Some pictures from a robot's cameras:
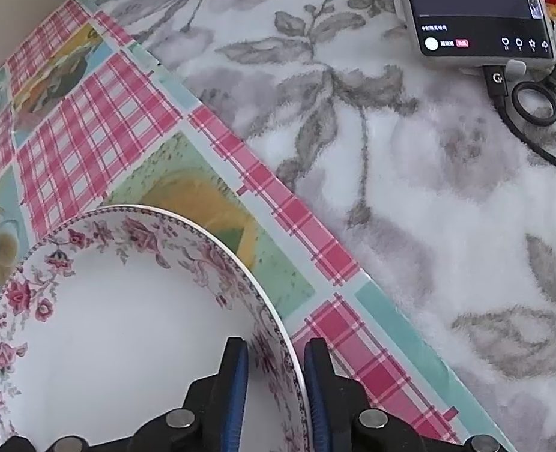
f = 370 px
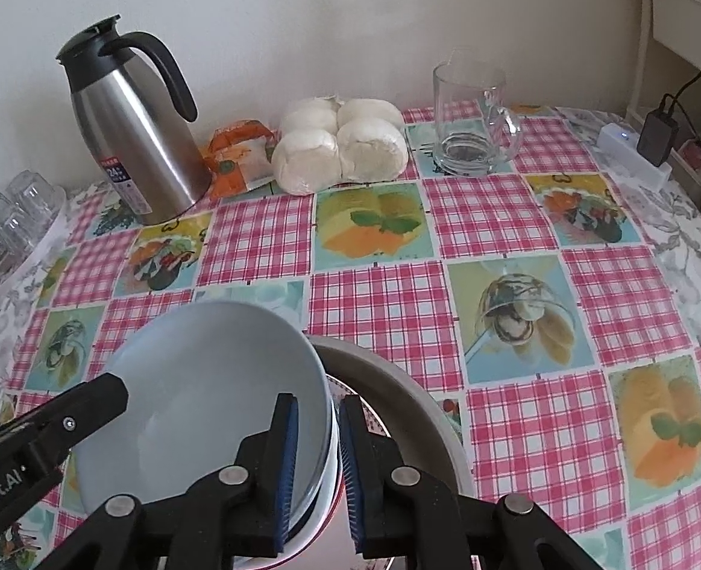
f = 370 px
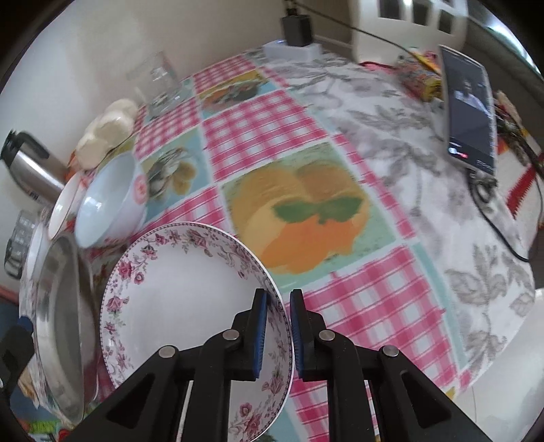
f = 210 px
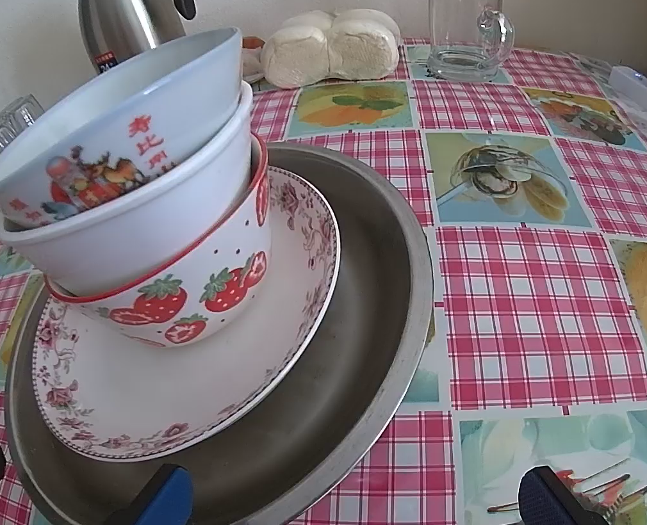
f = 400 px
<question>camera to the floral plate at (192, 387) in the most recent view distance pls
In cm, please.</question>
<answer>16.4 cm.</answer>
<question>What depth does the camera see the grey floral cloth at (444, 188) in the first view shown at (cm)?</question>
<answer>13.7 cm.</answer>
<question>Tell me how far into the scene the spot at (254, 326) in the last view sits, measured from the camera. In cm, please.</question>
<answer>17.9 cm.</answer>
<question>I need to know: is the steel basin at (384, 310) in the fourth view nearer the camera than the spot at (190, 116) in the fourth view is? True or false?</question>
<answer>False.</answer>
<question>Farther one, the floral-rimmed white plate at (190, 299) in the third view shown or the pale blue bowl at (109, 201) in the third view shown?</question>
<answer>The pale blue bowl.</answer>
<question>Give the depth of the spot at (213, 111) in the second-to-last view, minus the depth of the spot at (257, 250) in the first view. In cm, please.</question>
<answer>9.7 cm.</answer>
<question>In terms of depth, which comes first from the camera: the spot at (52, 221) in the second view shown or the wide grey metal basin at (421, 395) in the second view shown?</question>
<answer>The wide grey metal basin at (421, 395) in the second view shown.</answer>
